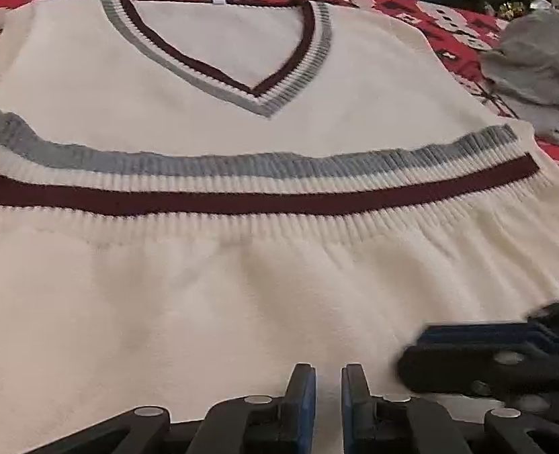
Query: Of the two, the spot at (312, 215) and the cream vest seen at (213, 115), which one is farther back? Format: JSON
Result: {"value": "cream vest seen at (213, 115)"}
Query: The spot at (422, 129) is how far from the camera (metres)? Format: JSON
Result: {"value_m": 0.319}
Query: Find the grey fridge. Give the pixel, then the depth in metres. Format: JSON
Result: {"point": null, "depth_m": null}
